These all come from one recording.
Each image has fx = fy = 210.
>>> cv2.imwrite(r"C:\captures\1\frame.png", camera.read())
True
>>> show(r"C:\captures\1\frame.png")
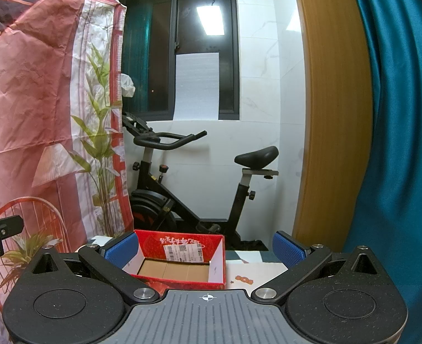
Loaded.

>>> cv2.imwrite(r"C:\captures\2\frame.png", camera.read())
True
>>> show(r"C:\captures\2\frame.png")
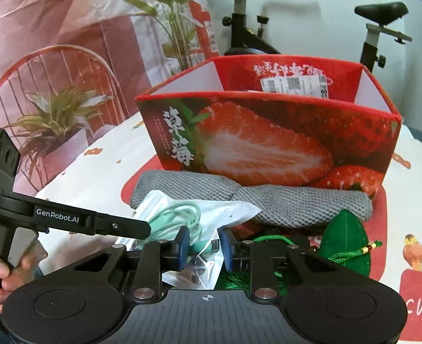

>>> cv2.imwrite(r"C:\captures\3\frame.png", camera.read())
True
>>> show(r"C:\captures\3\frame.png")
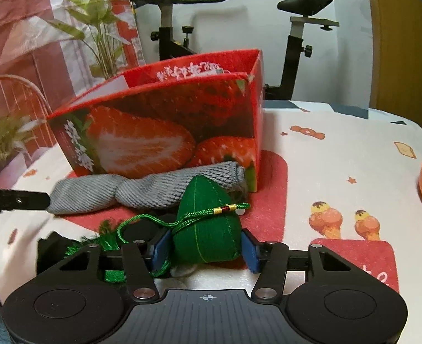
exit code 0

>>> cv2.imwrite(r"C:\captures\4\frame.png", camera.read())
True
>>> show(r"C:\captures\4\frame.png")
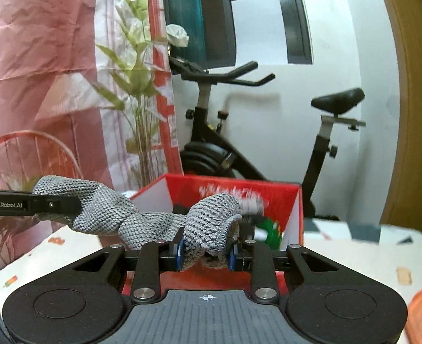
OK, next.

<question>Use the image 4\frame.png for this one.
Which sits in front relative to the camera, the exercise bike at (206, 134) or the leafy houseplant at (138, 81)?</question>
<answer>leafy houseplant</answer>
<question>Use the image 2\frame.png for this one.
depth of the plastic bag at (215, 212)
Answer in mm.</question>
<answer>185</answer>
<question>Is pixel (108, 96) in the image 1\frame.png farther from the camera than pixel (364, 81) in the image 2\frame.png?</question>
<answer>Yes.</answer>
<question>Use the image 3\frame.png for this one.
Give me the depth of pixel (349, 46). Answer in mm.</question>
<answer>603</answer>
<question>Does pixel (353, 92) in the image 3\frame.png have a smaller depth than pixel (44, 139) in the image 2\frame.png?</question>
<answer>No.</answer>
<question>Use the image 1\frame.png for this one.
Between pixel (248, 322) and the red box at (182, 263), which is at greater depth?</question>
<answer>red box at (182, 263)</answer>
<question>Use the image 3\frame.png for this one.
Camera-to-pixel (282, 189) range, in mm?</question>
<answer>222</answer>
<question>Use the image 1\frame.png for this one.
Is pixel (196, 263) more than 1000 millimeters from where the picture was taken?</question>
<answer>No.</answer>
